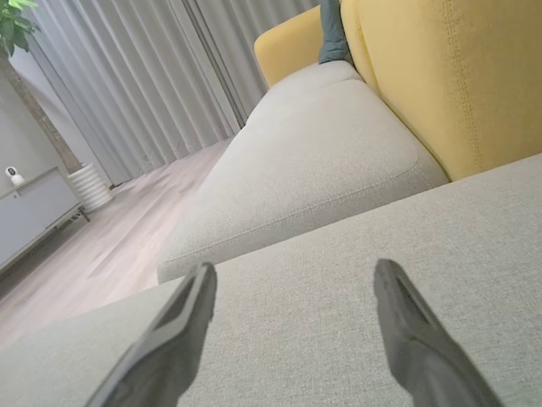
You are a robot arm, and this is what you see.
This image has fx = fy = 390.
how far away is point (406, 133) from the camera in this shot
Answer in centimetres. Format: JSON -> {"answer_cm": 77.5}
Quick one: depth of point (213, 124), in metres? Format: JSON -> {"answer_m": 3.929}
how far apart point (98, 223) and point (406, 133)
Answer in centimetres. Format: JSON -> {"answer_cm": 274.2}
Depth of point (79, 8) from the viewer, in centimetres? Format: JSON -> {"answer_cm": 364.6}
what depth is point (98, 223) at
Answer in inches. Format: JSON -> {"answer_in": 118.2}
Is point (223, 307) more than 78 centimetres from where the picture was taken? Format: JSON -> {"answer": false}
